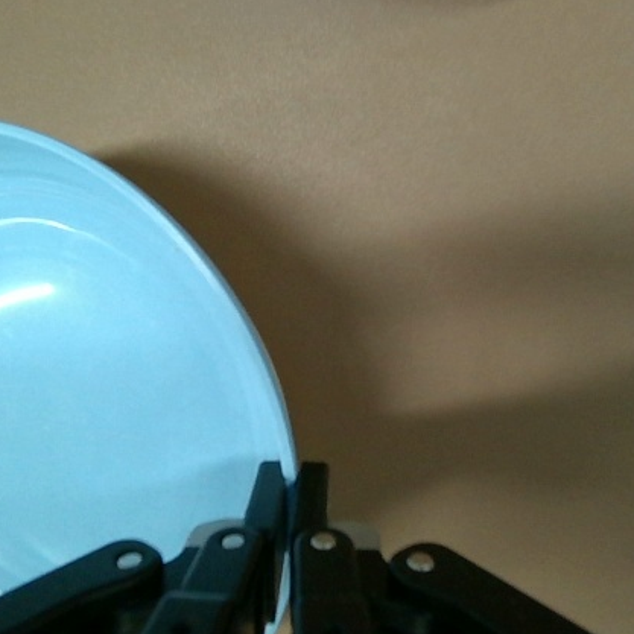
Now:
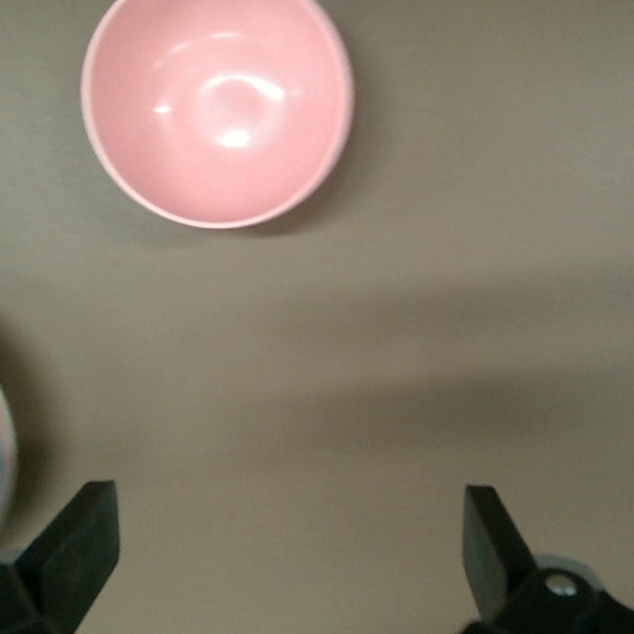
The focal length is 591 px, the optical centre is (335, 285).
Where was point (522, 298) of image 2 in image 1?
out of view
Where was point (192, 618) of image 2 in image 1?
out of view
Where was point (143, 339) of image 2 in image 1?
[475, 184]
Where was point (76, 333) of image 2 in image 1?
[352, 194]
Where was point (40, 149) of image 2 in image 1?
out of view
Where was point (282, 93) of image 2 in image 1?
out of view
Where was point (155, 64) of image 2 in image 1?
out of view
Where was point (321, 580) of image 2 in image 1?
out of view
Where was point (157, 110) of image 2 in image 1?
out of view
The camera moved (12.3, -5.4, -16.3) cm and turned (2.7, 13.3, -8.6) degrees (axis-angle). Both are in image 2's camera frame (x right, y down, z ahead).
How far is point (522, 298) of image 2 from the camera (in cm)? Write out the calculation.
In image 1: out of view, so can't triangulate
Depth by eye ≈ 36.9 cm
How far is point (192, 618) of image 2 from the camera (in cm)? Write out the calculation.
In image 1: out of view, so can't triangulate
Depth by eye ≈ 38.2 cm
